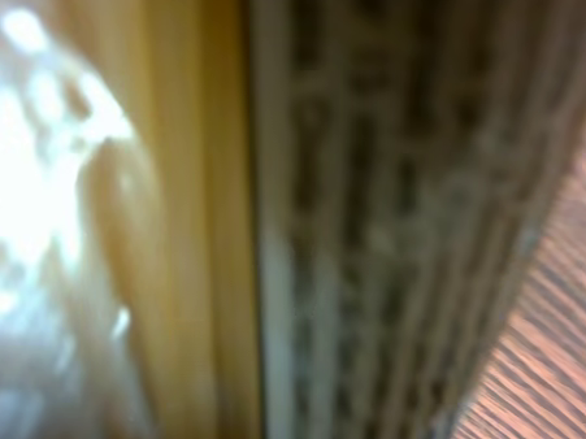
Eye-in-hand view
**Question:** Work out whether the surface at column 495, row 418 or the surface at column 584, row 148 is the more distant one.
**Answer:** surface at column 495, row 418

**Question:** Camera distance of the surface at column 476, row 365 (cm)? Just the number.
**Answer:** 11.1

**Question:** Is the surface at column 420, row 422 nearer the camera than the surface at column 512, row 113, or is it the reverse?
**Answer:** surface at column 512, row 113

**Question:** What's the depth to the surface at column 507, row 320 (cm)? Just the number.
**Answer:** 10.7

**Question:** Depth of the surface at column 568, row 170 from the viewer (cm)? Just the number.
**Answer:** 9.1

